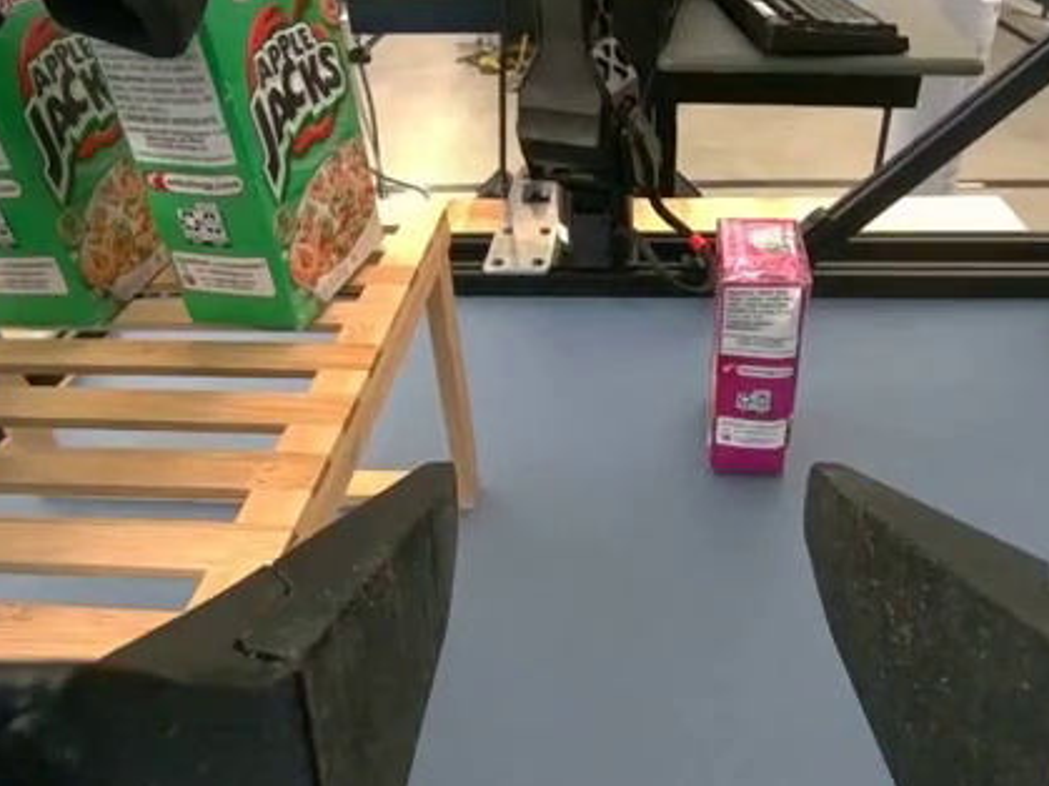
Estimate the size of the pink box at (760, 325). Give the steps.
Real size ≈ 13.2 cm
Endpoints: (755, 471), (765, 221)
Size in the image = √((765 − 755)² + (471 − 221)²) = 250 px
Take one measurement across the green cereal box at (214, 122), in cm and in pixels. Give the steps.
Real size ≈ 7.6 cm
Endpoints: (131, 142), (352, 90)
Size in the image = √((352 − 131)² + (142 − 90)²) = 227 px
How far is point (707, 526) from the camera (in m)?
0.414
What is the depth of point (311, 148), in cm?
26.2
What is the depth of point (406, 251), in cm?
31.6
